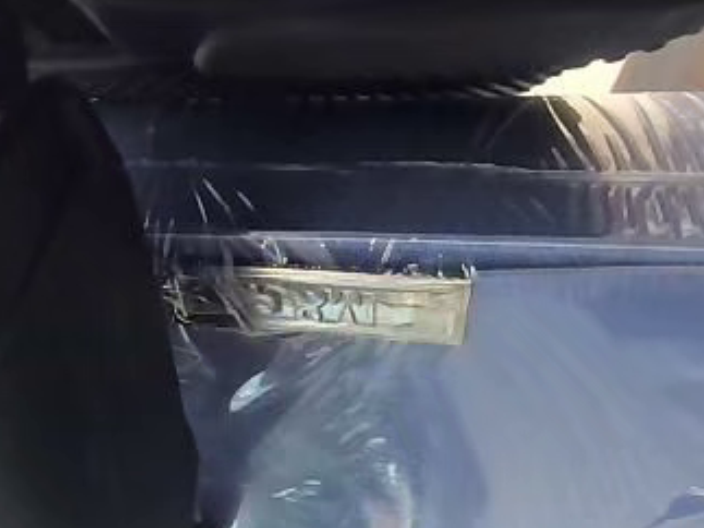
As far as I can tell, the small metal tag at (328,304) is 87mm from the camera.
The real-world distance between the spot at pixel (668,341) and the small metal tag at (328,304) is approximately 39mm.
The estimated distance from the spot at pixel (240,265) to the spot at pixel (550,164) is 41mm.
